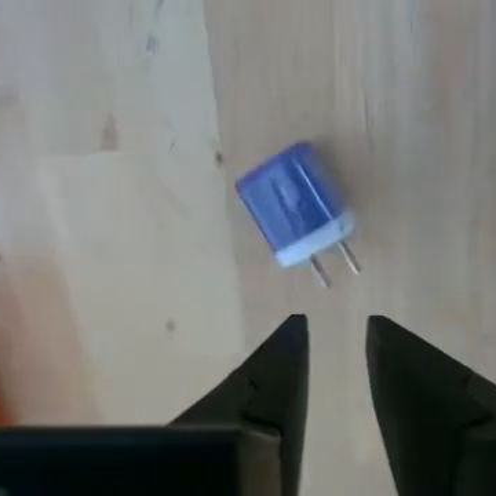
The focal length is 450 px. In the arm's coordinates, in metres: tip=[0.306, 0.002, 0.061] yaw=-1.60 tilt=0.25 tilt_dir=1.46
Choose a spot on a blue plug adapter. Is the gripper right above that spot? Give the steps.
Blue plug adapter: pixel (294, 207)
Going straight down, the gripper lands at: (363, 246)
Error right in the picture: about -0.022 m
Error up in the picture: about 0.019 m
Picture right, in the arm's axes = (cos(yaw), sin(yaw)) = (cos(-1.60), sin(-1.60)) = (-0.029, -1.000)
Picture up, in the arm's axes = (-sin(yaw), cos(yaw)) = (1.000, -0.029)
Move = error right * picture right + error up * picture up = -0.022 * (-0.029, -1.000) + 0.019 * (1.000, -0.029) = (0.020, 0.021) m
Target = tip + move = (0.306, 0.002) + (0.020, 0.021) = (0.326, 0.023) m
Length of the move = sqrt(0.020^2 + 0.021^2) = 0.029 m
Lined up (within 0.02 m)? 0.029 >= 0.02, so no
